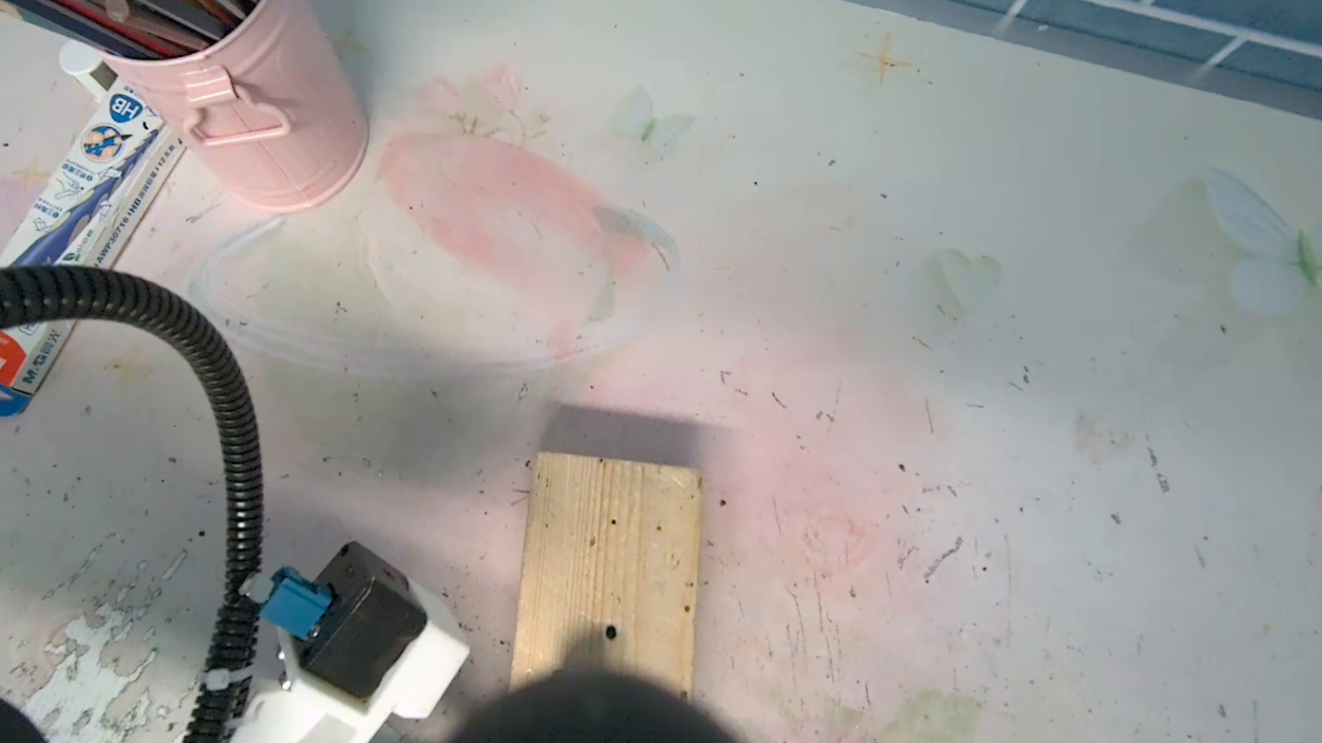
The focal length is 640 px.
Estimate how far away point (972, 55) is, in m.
0.398
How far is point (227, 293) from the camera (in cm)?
36.4
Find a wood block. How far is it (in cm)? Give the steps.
Pixel: (615, 514)
Endpoints: (522, 568), (697, 581)
Span in pixels = √((697 − 522)² + (581 − 568)²) = 175 px
Real span ≈ 7.9 cm
Depth = focal length × real span / span in pixels = 640 × 7.9 / 175 = 28.9 cm
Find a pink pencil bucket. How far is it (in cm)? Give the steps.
Pixel: (261, 103)
Endpoints: (188, 144), (336, 57)
Span in pixels = √((336 − 188)² + (144 − 57)²) = 172 px
Real span ≈ 8.3 cm
Depth = focal length × real span / span in pixels = 640 × 8.3 / 172 = 30.9 cm
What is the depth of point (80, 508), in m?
0.337
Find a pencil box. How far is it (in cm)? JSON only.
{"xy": [115, 166], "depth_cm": 37.0}
